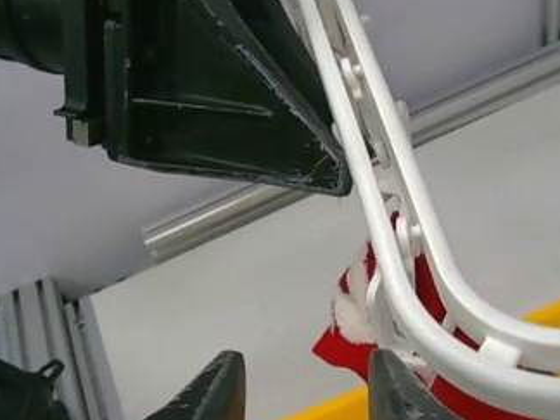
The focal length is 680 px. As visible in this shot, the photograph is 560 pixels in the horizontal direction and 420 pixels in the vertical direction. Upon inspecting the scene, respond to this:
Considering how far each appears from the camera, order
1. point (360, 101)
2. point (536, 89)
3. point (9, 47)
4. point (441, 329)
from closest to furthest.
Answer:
point (441, 329)
point (360, 101)
point (9, 47)
point (536, 89)

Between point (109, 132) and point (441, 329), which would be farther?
point (109, 132)

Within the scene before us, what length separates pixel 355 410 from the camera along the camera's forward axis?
1.716 feet

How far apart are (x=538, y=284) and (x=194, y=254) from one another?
0.388 metres

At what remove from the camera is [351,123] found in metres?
0.214

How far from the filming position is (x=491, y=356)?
0.141 meters

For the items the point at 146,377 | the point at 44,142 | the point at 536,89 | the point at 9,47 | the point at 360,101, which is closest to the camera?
the point at 360,101

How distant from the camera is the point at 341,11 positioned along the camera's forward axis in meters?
0.242

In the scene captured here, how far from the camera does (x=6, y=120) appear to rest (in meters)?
0.730

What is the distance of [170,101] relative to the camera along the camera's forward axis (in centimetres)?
24.6

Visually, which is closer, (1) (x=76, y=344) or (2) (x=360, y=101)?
(2) (x=360, y=101)

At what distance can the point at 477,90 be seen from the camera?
0.874 metres

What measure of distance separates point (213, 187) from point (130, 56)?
0.621 metres

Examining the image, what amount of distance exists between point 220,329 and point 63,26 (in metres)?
0.495

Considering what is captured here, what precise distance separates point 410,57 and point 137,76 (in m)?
0.681

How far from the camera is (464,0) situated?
33.65 inches

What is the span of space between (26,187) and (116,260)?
14.8 cm

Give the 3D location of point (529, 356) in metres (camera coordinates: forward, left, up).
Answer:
(0.139, -0.053, -0.031)

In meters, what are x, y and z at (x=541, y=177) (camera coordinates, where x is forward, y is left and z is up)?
(0.759, -0.298, 0.037)

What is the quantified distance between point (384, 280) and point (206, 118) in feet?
0.343

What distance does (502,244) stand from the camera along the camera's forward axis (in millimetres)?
693

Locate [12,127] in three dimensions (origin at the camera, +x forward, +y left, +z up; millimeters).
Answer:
(736, 279, 85)

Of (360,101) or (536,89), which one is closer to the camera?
(360,101)
